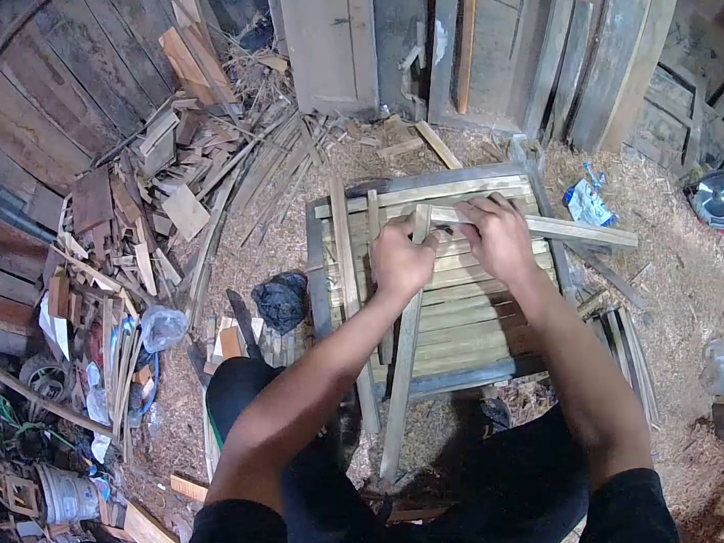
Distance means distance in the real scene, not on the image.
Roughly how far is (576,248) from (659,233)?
0.36 m

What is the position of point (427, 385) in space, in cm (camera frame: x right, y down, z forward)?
(9.1, 15.9, 41.5)

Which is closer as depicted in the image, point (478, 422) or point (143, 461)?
point (478, 422)

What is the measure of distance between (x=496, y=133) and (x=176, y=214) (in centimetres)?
116.9

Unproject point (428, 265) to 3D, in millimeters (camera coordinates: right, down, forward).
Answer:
(82, -7, 384)

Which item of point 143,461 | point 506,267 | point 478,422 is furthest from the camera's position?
point 143,461

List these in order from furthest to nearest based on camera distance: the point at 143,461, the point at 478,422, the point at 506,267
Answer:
1. the point at 143,461
2. the point at 478,422
3. the point at 506,267

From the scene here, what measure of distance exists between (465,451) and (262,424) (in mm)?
538

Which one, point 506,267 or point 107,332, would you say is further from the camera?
point 107,332

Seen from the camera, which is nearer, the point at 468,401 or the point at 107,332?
the point at 468,401

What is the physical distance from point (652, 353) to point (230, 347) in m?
1.22

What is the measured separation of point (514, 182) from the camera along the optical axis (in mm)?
466

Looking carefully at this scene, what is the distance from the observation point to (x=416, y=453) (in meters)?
0.67

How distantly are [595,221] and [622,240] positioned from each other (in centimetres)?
45.3

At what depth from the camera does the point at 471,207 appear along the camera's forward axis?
0.41 m

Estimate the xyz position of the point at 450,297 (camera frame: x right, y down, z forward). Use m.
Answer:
(0.129, 0.038, 0.449)

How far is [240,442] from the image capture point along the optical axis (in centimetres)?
26.4

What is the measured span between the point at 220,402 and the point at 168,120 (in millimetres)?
1231

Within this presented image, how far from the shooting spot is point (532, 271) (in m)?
0.36

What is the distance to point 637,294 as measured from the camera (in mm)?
633

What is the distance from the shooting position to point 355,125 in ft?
3.35

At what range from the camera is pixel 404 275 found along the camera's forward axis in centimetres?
36.4

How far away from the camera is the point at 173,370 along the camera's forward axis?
0.94 meters
